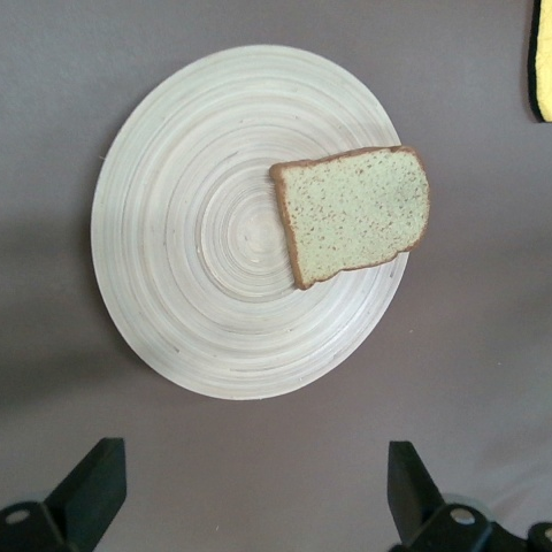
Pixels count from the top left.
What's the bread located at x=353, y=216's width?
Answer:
0.143 meters
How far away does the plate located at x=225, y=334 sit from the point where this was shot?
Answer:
0.399 meters
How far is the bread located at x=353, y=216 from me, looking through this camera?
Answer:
0.411 meters
